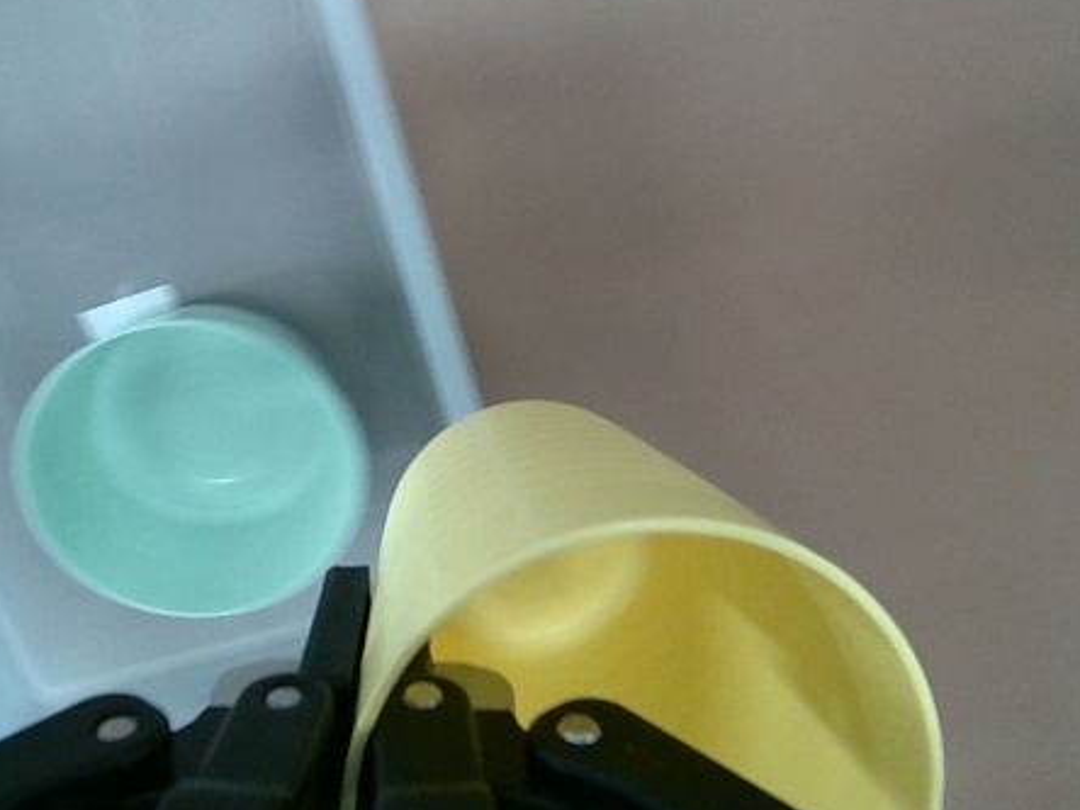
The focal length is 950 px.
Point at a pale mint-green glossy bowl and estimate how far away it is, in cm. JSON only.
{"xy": [190, 460], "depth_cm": 39.0}
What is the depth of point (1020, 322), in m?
0.388
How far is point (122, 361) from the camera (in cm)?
37.1
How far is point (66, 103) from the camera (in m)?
0.337
